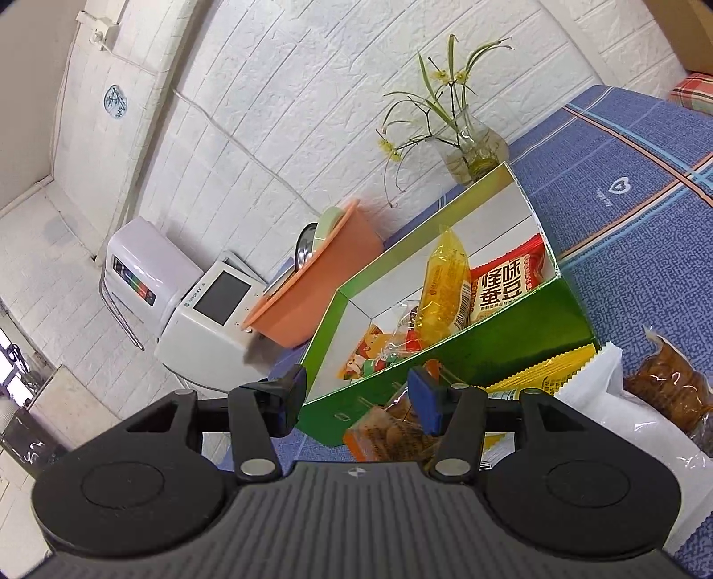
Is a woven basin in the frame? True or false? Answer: false
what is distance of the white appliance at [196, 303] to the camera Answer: 78.3 cm
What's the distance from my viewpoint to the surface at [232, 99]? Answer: 61.6 cm
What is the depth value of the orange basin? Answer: 53.7 cm
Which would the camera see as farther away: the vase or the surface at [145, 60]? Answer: the surface at [145, 60]
